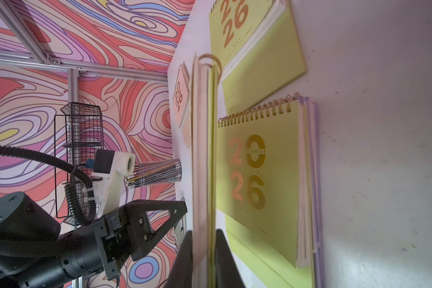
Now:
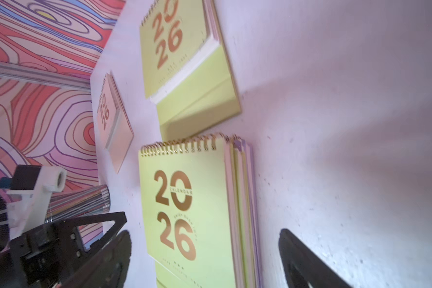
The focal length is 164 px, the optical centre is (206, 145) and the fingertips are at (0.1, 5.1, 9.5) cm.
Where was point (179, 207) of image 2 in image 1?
[252, 165]
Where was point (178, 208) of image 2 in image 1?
[252, 166]
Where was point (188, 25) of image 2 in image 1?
out of view
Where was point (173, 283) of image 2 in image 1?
[239, 231]
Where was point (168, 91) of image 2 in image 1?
[234, 66]
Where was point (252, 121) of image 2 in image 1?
[318, 79]
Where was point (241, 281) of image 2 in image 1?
[304, 224]
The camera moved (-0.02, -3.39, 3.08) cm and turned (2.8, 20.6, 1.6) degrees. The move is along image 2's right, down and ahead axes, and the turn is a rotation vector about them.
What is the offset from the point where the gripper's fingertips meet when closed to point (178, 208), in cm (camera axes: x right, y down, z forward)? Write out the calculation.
In image 1: (252, 166)
Lens distortion: small
Corrected for the turn = (252, 166) rotated by (-2.8, -20.6, -1.6) degrees = (193, 173)
Shift in y = 173 - 208 = -35 px
Pixels from centre = 173 - 145 = 28 px
Depth = (focal length × move down - pixels from centre × move ahead) / shift = (164 × (-3.39) - 28 × 3.08) / (-35) = (-555.96 - 86.24) / (-35) = -642.2 / (-35) = 18.3 cm
Right of the camera ≈ -3.1 cm
Down from the camera ≈ 6.5 cm
Offset = (right, down, depth) - fingertips = (-3.1, 6.5, 18.3) - (0.1, 5.1, 9.5) = (-3.2, 1.4, 8.8) cm
If I closed now, would that point be between the fingertips? no
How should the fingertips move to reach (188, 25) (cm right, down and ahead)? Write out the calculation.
In image 1: out of view, so can't triangulate
Depth by eye ≈ 20.4 cm
Right of the camera ≈ -2.2 cm
Down from the camera ≈ -14.0 cm
Offset = (right, down, depth) - fingertips = (-2.2, -14.0, 20.4) - (0.1, 5.1, 9.5) = (-2.3, -19.1, 10.9) cm
If I closed now, would that point be between the fingertips? no
